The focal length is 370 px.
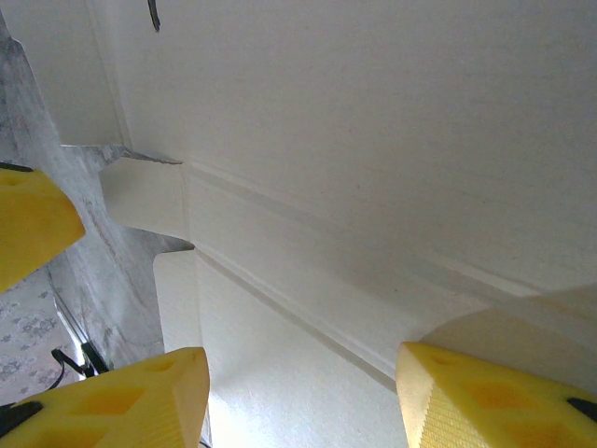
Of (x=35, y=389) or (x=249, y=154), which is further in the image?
(x=35, y=389)

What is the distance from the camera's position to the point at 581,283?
0.207 feet

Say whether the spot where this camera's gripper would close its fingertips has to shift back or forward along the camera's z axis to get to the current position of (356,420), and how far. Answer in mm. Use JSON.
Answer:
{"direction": "forward", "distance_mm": 23}

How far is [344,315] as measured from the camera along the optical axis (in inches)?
4.28

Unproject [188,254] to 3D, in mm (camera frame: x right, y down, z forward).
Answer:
(-54, 15, 177)

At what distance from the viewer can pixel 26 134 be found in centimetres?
43.6

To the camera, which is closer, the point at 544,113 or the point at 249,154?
the point at 544,113

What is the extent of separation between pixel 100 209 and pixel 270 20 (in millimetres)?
233

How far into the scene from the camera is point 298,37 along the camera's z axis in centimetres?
9.6

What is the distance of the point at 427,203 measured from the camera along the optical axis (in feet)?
0.264

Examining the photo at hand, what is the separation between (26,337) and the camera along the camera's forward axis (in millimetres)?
629

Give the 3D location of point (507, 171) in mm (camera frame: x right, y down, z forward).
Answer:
(39, -10, 67)

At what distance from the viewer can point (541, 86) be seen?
0.198 feet

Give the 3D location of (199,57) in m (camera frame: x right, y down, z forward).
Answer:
(-0.036, -0.060, 0.131)

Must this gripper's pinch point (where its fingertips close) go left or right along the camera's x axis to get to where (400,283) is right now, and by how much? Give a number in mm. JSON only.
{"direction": "right", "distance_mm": 24}

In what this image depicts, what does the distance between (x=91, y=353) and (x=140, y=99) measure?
1.362ft

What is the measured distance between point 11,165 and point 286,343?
0.428 ft

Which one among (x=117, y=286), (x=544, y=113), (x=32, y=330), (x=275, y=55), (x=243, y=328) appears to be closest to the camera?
(x=544, y=113)

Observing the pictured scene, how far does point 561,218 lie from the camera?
63 mm

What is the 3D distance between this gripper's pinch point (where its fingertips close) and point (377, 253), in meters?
0.034

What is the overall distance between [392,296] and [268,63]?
2.94 inches

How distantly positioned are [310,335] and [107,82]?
172 millimetres

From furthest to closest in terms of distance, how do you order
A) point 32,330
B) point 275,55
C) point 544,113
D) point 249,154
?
point 32,330, point 249,154, point 275,55, point 544,113

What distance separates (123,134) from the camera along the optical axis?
0.202 m

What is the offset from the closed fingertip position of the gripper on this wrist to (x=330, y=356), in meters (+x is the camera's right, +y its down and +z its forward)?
(0.009, 0.007, 0.025)

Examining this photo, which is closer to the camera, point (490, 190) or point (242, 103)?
point (490, 190)

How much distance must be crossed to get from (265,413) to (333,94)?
0.456ft
